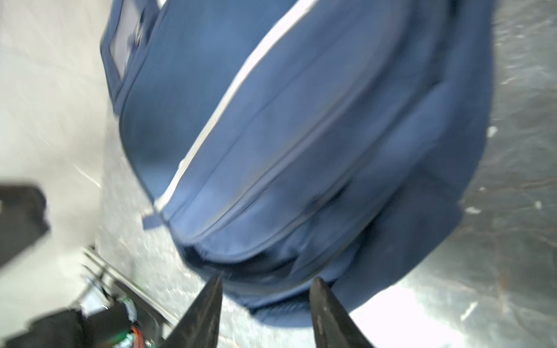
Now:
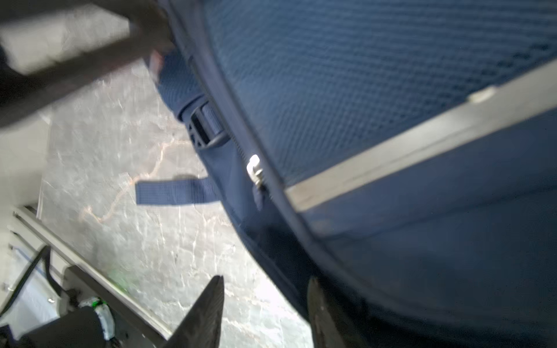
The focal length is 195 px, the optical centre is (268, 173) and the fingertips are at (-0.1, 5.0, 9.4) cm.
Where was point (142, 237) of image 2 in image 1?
[148, 251]
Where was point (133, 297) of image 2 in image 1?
[146, 293]
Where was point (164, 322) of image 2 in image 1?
[161, 304]
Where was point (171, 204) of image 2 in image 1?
[158, 226]
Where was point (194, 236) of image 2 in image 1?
[171, 244]
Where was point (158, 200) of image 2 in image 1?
[153, 225]
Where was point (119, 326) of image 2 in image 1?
[138, 312]
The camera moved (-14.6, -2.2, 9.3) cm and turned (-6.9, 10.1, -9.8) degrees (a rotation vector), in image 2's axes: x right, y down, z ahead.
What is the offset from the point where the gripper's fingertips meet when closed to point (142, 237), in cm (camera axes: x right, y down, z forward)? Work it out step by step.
In image 1: (148, 251)
Lens distortion: small
Corrected for the turn = (148, 251) rotated by (6.9, -10.1, 9.8) degrees = (89, 207)
Shift in x = 89 - 142 = -53 px
Pixels from centre = 89 - 268 = -179 px
Depth = (focal length * move right - pixels from centre * move ahead) / shift = (195 * (-14.6) - (-179) * 9.3) / (-53) = (-2847 - (-1664.7)) / (-53) = -1182.3 / (-53) = 22.3 cm
Right of the camera ~ -14.3 cm
Down from the camera ~ 6.8 cm
From the fingertips = (right, down, depth) - fingertips = (-14.3, 6.8, 22.3) - (-0.1, 5.0, 9.4) = (-14.2, 1.8, 12.9) cm
Between the fingers? no
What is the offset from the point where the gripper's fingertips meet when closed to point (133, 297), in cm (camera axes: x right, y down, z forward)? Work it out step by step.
In image 1: (146, 293)
Lens distortion: small
Corrected for the turn = (146, 293) rotated by (6.9, -10.1, 9.8) degrees = (82, 251)
Shift in x = 82 - 133 = -51 px
Pixels from centre = 82 - 268 = -186 px
Depth = (focal length * move right - pixels from centre * move ahead) / shift = (195 * (-14.6) - (-186) * 9.3) / (-51) = (-2847 - (-1729.8)) / (-51) = -1117.2 / (-51) = 21.9 cm
Right of the camera ~ -15.1 cm
Down from the camera ~ 13.0 cm
From the fingertips = (right, down, depth) - fingertips = (-15.1, 13.0, 21.9) - (-0.1, 5.0, 9.4) = (-15.0, 8.0, 12.5) cm
Between the fingers? no
